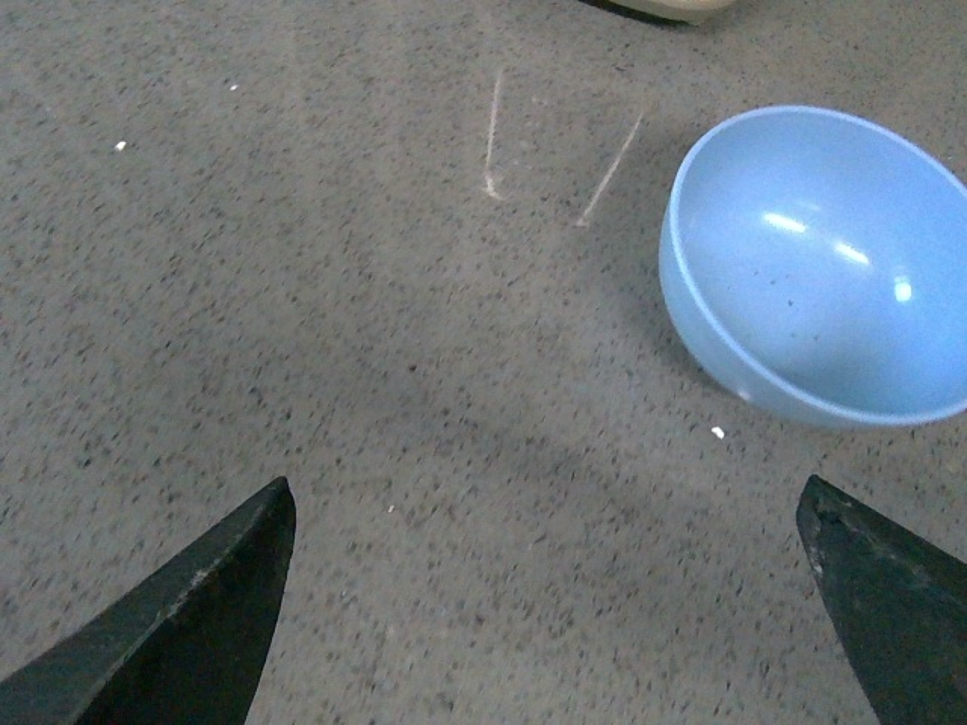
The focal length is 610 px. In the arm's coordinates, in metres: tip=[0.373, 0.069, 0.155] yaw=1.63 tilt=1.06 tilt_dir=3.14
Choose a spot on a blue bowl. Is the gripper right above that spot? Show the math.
Blue bowl: at (813, 256)
Where the gripper would land: (461, 614)
Offset right in the image ~ 0.158 m
Offset up in the image ~ 0.158 m
Image right, in the arm's axes = (cos(yaw), sin(yaw)) = (cos(1.63), sin(1.63)) = (-0.059, 0.998)
Image up, in the arm's axes = (-sin(yaw), cos(yaw)) = (-0.998, -0.059)
Move = offset right * image right + offset up * image up = 0.158 * (-0.059, 0.998) + 0.158 * (-0.998, -0.059) = (-0.167, 0.148) m
Target = tip + move = (0.373, 0.069) + (-0.167, 0.148) = (0.206, 0.217) m
Length of the move = sqrt((-0.167)**2 + 0.148**2) = 0.223 m
Lined up (within 0.02 m)? 0.223 >= 0.02, so no
